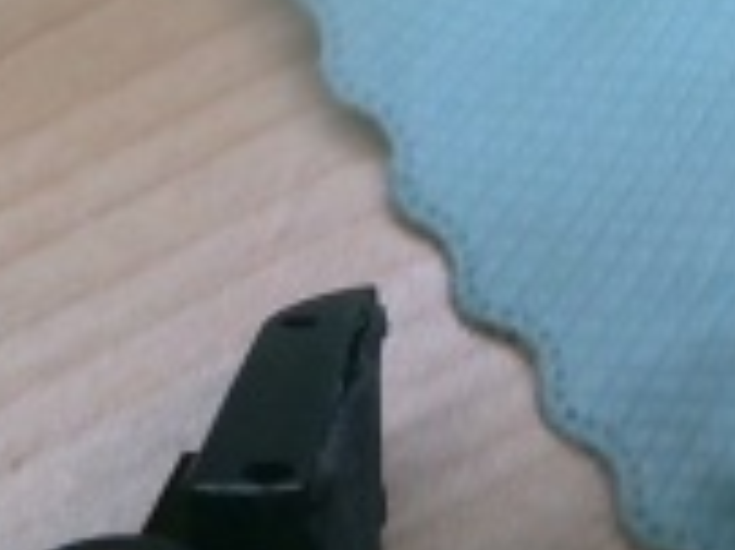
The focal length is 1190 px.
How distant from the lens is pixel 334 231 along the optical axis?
12.5 cm

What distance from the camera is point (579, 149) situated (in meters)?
0.115

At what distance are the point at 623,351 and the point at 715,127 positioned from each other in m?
0.026

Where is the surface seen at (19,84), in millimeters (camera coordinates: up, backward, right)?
(21, -135, -38)

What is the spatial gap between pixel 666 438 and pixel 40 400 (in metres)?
0.060

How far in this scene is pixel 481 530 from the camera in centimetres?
10.9

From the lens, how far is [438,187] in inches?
4.55

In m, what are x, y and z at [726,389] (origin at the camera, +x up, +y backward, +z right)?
(-0.010, -0.103, 0.032)

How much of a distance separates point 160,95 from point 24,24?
0.062 feet

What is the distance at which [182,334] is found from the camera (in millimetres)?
119

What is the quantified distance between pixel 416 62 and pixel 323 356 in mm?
45

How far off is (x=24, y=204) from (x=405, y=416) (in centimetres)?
4.6

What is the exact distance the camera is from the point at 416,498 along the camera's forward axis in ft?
0.363

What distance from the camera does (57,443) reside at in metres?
0.114

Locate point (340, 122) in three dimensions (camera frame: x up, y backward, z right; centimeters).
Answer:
(1.6, -12.9, -0.3)

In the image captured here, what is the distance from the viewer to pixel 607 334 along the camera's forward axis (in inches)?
4.32

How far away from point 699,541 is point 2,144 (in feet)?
0.273

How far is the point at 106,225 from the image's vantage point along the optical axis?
4.95 inches
